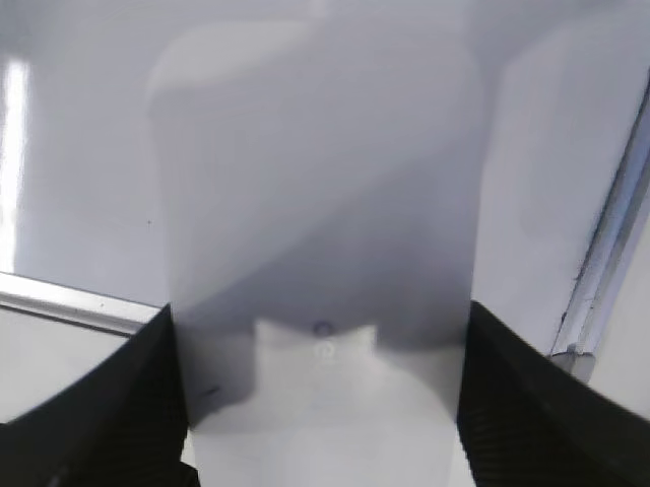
Q1. Camera distance of the spot at (494, 73)?
A1. 8.9 in

Q2. Which is closer to where the photo was taken from, the spot at (39, 244) or the spot at (463, 422)?
A2. the spot at (463, 422)

Q3. camera to the spot at (164, 368) distance pls
A3. 3.7 in

Q4. Along the viewing direction, how far away is the spot at (52, 143)?
A4. 9.6 in

Q5. From the camera, how far is the spot at (152, 71)?
A5. 9.2 in

